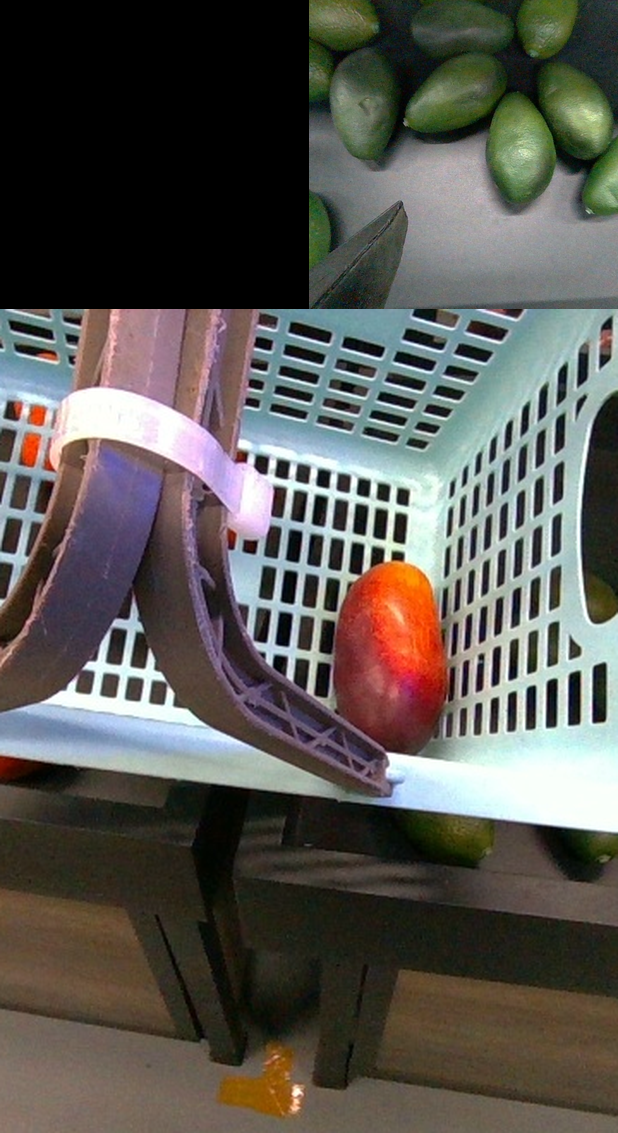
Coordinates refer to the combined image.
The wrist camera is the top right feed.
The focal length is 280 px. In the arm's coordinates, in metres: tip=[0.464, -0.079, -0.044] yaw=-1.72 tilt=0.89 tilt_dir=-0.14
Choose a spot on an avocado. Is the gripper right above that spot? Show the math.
Avocado: pixel (521, 147)
Spot straight below the gripper: (500, 232)
Gap right in the picture ≈ 0.014 m
Gap up in the picture ≈ 0.056 m
Picture right, in the arm's axes = (cos(yaw), sin(yaw)) = (cos(-1.72), sin(-1.72)) = (-0.149, -0.989)
Picture up, in the arm's axes = (-sin(yaw), cos(yaw)) = (0.989, -0.149)
Move = gap right * picture right + gap up * picture up = 0.014 * (-0.149, -0.989) + 0.056 * (0.989, -0.149) = (0.053, -0.022) m
Target = tip + move = (0.464, -0.079) + (0.053, -0.022) = (0.517, -0.101) m
Length of the move = sqrt(0.053^2 + (-0.022)^2) = 0.057 m
Lined up (within 0.02 m)? 0.057 >= 0.02, so no
